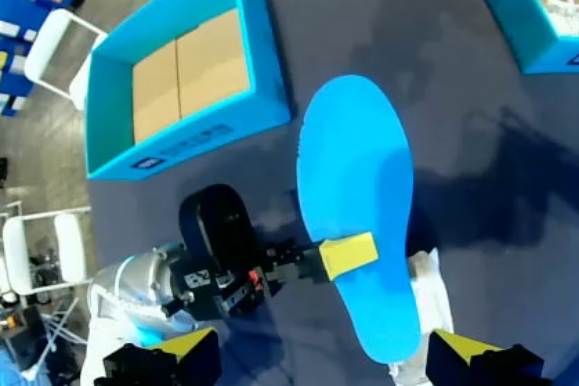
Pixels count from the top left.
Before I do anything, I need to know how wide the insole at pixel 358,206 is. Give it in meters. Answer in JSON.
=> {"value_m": 0.080}
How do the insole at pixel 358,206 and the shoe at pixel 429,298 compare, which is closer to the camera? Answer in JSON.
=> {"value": "insole"}
